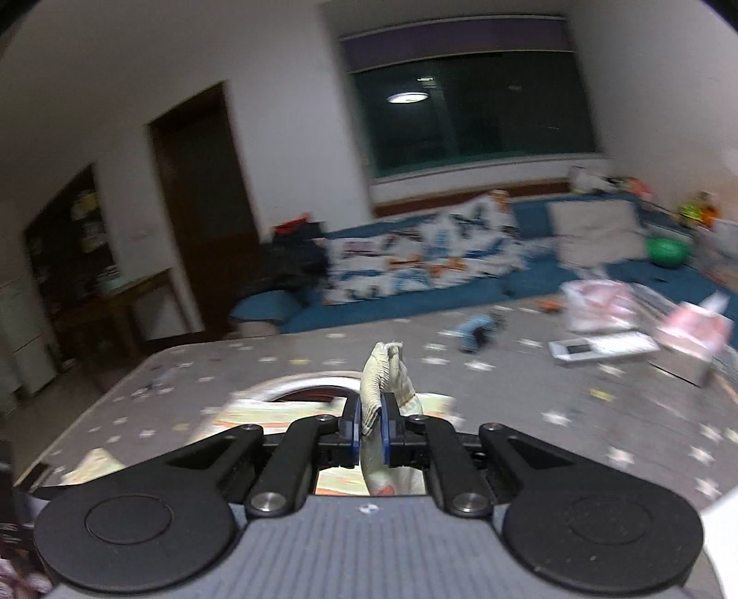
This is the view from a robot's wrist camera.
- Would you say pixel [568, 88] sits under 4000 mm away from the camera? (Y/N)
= Y
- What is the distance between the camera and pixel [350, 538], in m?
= 0.048
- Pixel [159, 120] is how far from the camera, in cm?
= 212.0
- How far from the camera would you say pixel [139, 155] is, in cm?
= 225.3
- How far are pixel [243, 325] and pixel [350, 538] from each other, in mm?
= 1727
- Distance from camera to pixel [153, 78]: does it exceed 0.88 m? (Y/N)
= Y
